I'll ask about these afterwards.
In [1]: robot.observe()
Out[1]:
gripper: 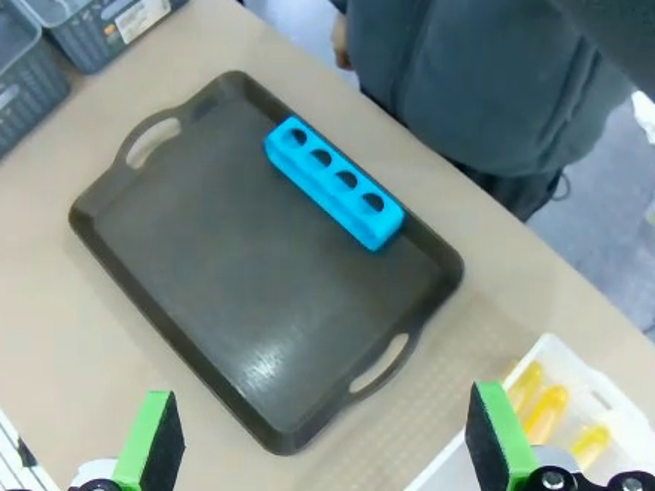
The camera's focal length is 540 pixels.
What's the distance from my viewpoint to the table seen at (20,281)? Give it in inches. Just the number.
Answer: 23.7
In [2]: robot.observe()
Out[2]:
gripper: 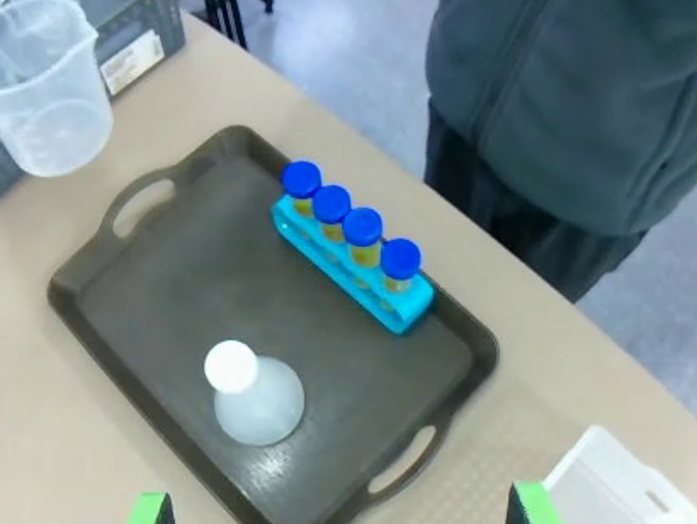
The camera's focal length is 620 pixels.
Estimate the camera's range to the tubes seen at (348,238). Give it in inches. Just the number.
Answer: 20.4
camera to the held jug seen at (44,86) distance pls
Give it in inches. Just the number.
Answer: 13.8
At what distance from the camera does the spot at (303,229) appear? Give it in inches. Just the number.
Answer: 23.0
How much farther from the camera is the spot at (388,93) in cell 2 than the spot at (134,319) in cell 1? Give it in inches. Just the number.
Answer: 50.3
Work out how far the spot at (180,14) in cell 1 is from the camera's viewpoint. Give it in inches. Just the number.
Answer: 28.7
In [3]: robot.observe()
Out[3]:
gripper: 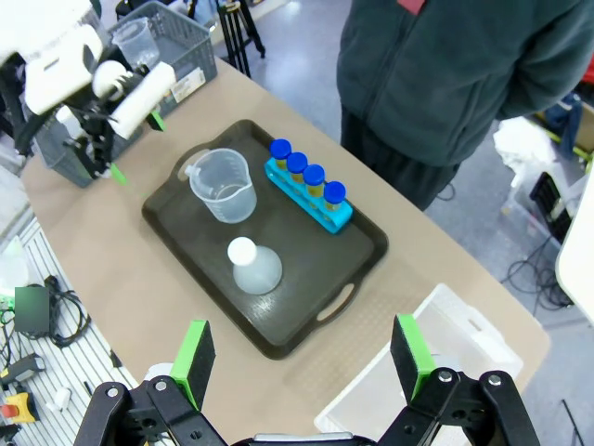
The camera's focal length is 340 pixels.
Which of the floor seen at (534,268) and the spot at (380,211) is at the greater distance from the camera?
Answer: floor seen at (534,268)
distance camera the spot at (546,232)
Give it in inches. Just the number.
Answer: 55.7
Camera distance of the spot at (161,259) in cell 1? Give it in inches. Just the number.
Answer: 23.7
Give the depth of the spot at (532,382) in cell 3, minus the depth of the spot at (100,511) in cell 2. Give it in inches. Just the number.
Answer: 27.2
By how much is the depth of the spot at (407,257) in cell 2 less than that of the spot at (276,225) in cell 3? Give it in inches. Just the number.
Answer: 4.1
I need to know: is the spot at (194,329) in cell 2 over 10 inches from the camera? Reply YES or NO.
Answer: YES
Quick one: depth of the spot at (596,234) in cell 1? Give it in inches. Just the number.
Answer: 60.2
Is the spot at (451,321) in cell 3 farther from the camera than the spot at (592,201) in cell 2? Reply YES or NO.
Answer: NO
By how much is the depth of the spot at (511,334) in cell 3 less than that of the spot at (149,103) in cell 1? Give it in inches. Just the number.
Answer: 6.4
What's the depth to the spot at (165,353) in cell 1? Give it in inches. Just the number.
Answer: 22.5
